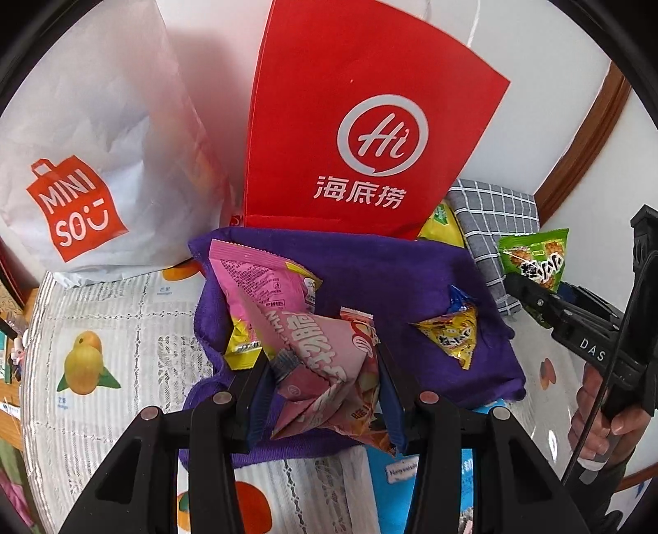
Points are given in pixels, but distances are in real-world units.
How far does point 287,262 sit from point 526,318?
1.398 ft

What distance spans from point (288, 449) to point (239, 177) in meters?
0.306

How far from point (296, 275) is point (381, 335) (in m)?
0.114

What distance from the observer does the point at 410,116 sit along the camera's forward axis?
0.169m

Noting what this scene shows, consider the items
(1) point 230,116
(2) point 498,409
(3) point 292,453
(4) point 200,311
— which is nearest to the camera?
(2) point 498,409

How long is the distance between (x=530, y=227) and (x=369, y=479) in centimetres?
58.3

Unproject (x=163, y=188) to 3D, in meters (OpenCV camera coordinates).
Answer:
(-0.122, -0.073, 0.153)

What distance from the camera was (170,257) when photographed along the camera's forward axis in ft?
0.709

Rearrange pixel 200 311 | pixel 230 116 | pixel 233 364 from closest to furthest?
pixel 233 364
pixel 200 311
pixel 230 116

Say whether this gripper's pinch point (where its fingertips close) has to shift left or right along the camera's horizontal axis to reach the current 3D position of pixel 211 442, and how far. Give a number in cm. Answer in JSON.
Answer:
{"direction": "left", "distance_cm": 3.0}

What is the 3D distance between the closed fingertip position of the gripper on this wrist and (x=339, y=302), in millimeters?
133

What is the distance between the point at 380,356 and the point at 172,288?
21.5cm

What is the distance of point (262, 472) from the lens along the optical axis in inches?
6.10

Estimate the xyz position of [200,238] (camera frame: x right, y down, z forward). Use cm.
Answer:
(-11.6, -4.4, 21.3)

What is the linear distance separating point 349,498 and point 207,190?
29.7 centimetres

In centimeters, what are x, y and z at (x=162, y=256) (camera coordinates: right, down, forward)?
(-15.7, -2.8, 20.8)

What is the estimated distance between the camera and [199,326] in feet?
0.593

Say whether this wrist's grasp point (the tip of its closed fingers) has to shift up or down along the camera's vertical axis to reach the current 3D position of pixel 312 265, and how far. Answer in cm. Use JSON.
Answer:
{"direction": "up", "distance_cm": 5.7}

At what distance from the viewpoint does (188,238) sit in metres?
0.212

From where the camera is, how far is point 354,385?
10.0 cm

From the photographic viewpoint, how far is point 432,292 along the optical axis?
0.303 m

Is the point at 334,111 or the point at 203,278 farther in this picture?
the point at 203,278

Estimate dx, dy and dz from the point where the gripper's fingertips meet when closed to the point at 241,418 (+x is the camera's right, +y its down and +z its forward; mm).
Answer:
(-25, 6, -63)

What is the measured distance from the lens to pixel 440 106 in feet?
0.527

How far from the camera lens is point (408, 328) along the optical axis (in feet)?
0.868

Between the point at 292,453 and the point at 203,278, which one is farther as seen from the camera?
the point at 203,278
